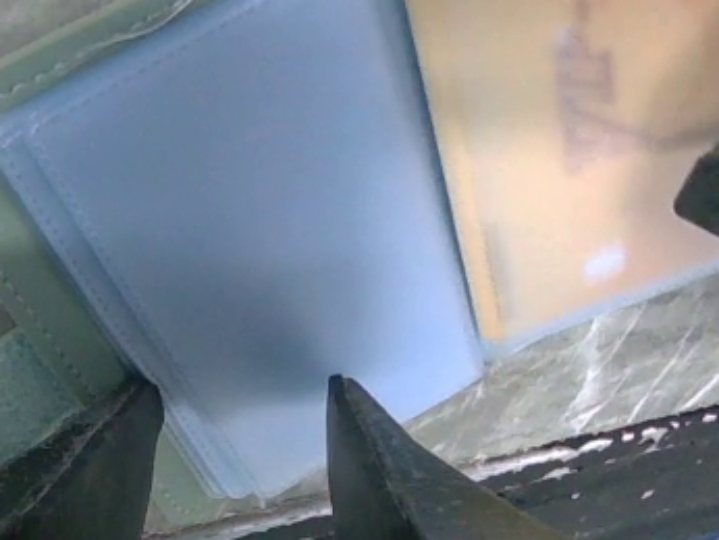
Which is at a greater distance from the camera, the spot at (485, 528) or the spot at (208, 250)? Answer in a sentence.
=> The farther one is the spot at (208, 250).
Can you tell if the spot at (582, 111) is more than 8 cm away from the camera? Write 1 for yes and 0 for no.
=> 1
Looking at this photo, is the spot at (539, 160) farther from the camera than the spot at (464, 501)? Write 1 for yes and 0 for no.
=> 1
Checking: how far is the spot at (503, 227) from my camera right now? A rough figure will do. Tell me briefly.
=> Roughly 16 cm.
